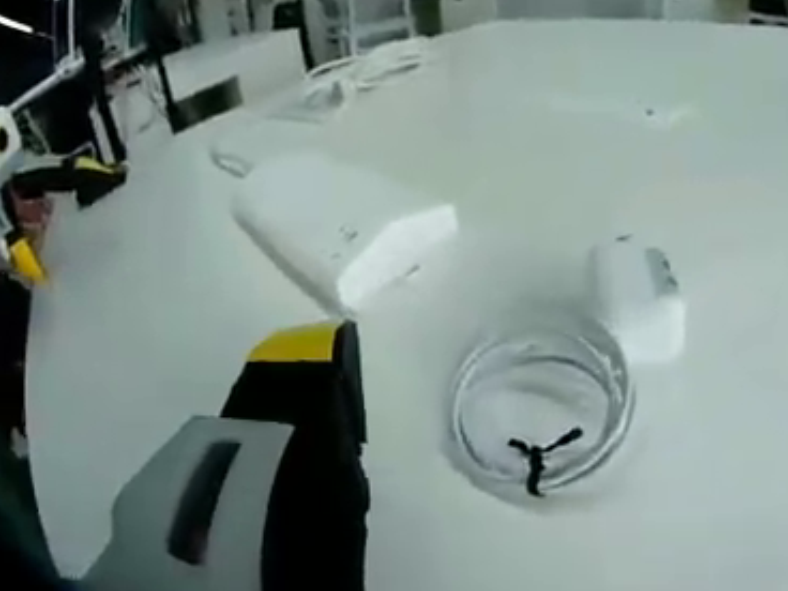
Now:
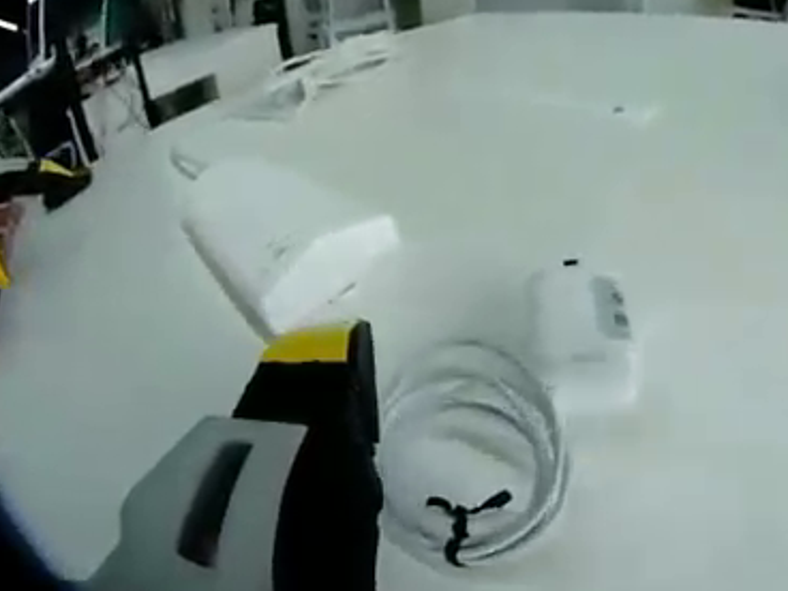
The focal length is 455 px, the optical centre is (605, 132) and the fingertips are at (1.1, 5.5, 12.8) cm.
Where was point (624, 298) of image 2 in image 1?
[672, 267]
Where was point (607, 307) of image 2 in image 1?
[660, 272]
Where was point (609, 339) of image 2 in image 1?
[664, 297]
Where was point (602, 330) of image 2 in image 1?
[658, 291]
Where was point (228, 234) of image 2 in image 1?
[287, 225]
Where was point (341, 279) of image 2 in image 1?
[407, 262]
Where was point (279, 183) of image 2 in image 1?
[337, 177]
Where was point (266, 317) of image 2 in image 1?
[338, 298]
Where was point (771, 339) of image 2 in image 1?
out of view
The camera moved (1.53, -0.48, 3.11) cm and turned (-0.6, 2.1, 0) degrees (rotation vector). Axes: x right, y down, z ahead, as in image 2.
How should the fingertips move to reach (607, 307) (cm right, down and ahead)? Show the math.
Match in image 1: (660, 272)
Lens distortion: small
Corrected for the turn = (660, 272) rotated by (0.6, -2.1, 0) degrees = (643, 266)
Shift in y = 266 − 307 = -41 px
Pixels from centre = 266 − 132 = 134 px
Depth = (focal length × move down − pixels from centre × move ahead) ÷ shift = (455 × (-0.48) − 134 × 3.11) ÷ (-41) = (-218.4 − 416.74) ÷ (-41) = -635.14 ÷ (-41) = 15.5 cm
Right of the camera ≈ 0.1 cm
Down from the camera ≈ 6.3 cm
From the fingertips = (right, down, depth) − fingertips = (0.1, 6.3, 15.5) − (1.1, 5.5, 12.8) = (-1.0, 0.8, 2.7) cm
Between the fingers? no
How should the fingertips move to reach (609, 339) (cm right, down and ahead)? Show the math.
Match in image 1: (664, 297)
Lens distortion: too large to triangulate
Depth ≈ 13.3 cm
Right of the camera ≈ 0.1 cm
Down from the camera ≈ 6.5 cm
From the fingertips = (right, down, depth) − fingertips = (0.1, 6.5, 13.3) − (1.1, 5.5, 12.8) = (-1.0, 1.0, 0.5) cm
Between the fingers? maybe
